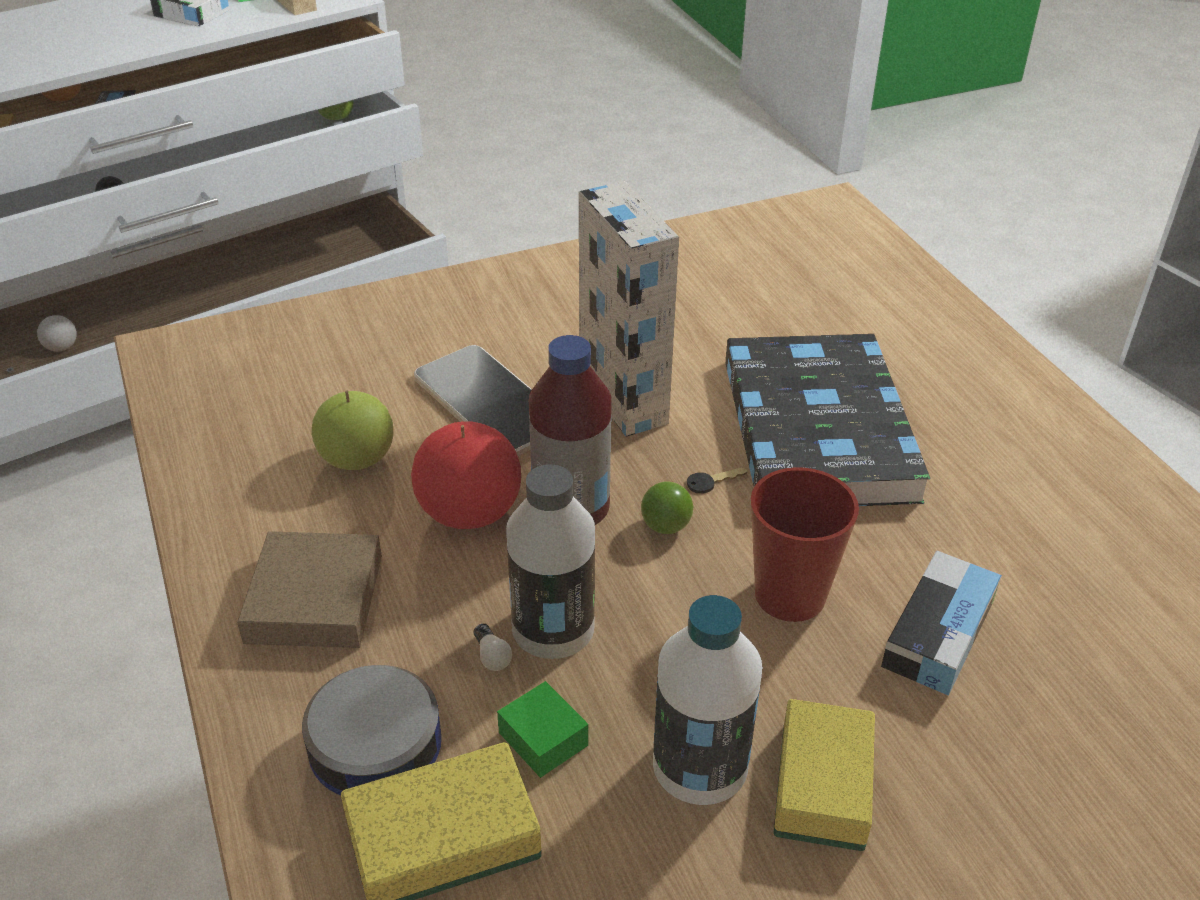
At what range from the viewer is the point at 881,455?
0.993 m

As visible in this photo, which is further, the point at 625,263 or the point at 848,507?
the point at 625,263

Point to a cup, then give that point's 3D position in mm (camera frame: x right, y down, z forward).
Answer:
[794, 561], at (131, 75, 847)

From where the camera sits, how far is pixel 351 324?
3.837ft

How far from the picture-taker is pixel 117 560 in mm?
1817

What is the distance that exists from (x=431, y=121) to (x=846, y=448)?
2.093 meters

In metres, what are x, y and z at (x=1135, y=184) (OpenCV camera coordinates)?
(1.134, -0.562, 2.670)

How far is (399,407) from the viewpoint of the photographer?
3.535 feet

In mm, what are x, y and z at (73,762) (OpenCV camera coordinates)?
(-650, 386, 1556)

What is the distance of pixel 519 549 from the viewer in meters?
0.812

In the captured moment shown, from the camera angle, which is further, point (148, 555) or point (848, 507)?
point (148, 555)

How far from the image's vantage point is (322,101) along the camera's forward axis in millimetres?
1948

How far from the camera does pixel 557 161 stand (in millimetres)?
2729

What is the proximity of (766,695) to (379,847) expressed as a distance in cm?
27.6

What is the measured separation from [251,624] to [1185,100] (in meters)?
2.825

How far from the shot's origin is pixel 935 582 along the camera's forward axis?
2.915 ft

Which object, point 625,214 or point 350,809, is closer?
point 350,809

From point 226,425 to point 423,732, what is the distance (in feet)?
1.298
